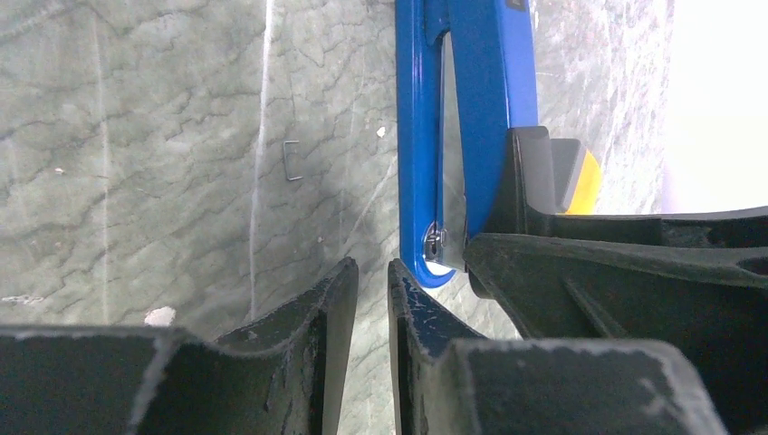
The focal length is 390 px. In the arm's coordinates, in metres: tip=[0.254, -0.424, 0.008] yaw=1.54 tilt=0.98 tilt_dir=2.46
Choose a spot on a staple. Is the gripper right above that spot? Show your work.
Staple: pixel (292, 178)
Spot straight below the gripper: (355, 261)
Offset right in the picture ≈ -0.027 m
Offset up in the picture ≈ 0.033 m
Picture right, in the arm's axes = (cos(yaw), sin(yaw)) = (cos(1.54), sin(1.54)) = (0.031, 1.000)
Picture up, in the arm's axes = (-sin(yaw), cos(yaw)) = (-1.000, 0.031)
Move = offset right × picture right + offset up × picture up = -0.027 × (0.031, 1.000) + 0.033 × (-1.000, 0.031) = (-0.034, -0.026) m
Target = tip + move = (0.254, -0.424) + (-0.034, -0.026) = (0.220, -0.450) m
Distance to move = √((-0.034)² + (-0.026)²) = 0.043 m
Lined up (within 0.02 m)? 0.043 ≥ 0.02, so no
